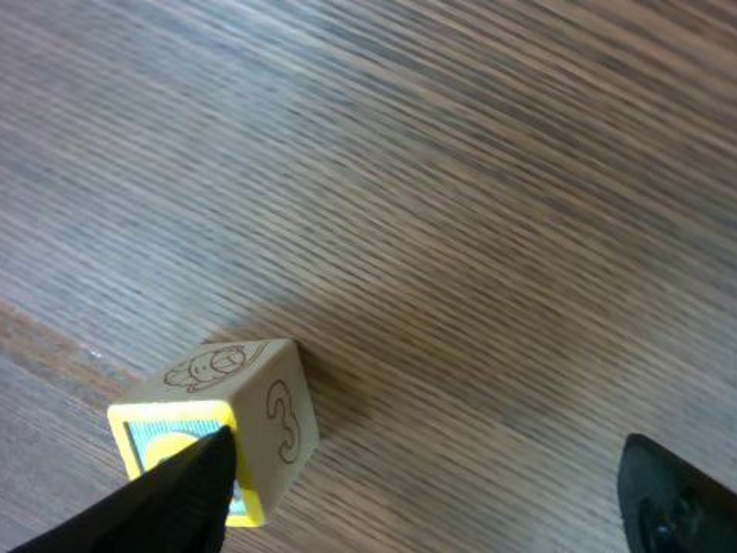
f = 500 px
To center the yellow cube located at (235, 386) on the tool axis, the gripper moves 4 centimeters left and 1 centimeter up.
